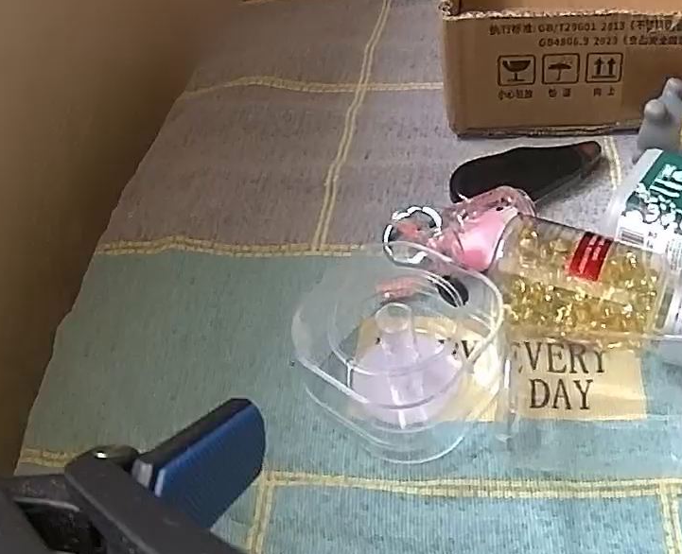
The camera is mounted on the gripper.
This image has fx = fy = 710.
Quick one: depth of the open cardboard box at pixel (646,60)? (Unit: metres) Approx. 0.341 meters
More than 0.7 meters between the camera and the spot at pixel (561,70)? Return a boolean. False
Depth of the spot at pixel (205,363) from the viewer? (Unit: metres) Approx. 0.313 meters
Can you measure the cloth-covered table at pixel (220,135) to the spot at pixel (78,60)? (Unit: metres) Approx. 0.135 meters
